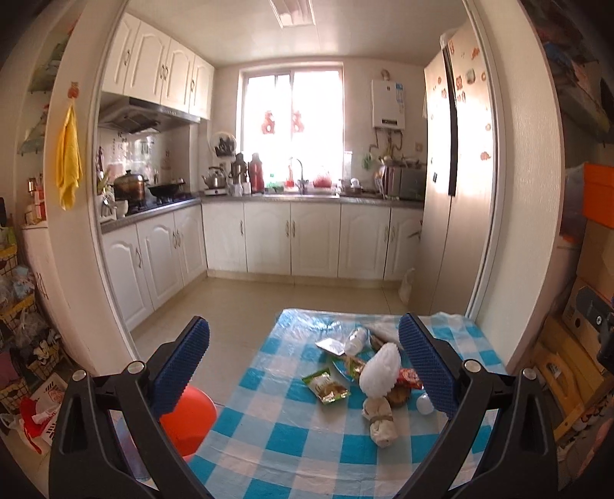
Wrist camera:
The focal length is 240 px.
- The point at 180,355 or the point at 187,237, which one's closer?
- the point at 180,355
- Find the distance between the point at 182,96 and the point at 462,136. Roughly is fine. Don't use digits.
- two hundred thirteen centimetres
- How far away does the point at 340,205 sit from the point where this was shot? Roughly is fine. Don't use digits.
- one hundred eighty-four centimetres
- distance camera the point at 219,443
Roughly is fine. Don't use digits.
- twenty-five centimetres
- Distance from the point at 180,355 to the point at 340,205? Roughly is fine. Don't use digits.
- one hundred eighty-three centimetres
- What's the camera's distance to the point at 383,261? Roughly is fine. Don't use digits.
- one hundred ninety-three centimetres
